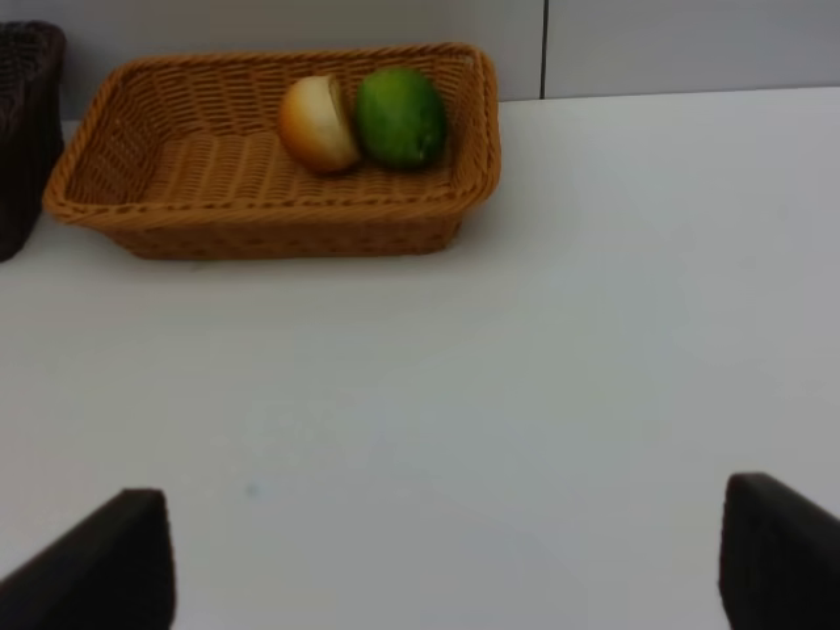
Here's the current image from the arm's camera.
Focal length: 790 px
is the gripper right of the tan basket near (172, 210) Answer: Yes.
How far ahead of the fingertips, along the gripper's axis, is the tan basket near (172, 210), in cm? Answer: 35.5
